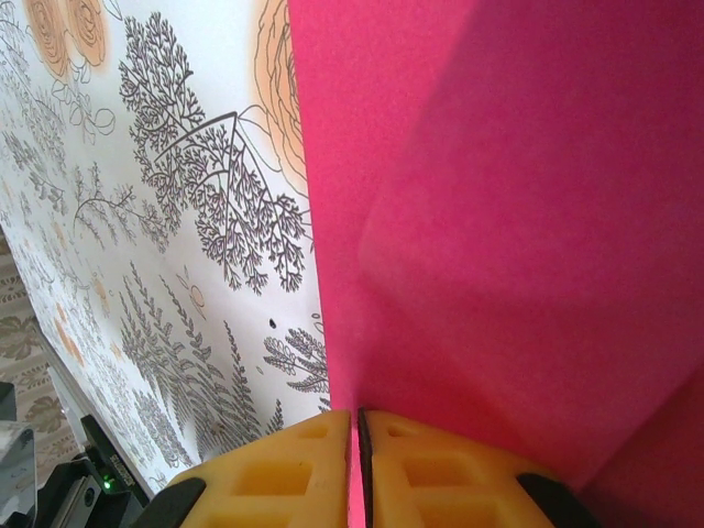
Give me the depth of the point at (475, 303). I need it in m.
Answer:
0.063 m
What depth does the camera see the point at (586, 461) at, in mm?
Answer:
59 mm
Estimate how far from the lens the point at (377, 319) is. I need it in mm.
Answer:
79 mm
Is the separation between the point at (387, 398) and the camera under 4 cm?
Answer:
no
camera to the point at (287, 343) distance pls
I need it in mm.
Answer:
107 mm
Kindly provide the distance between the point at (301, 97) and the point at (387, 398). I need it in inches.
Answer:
2.3 in
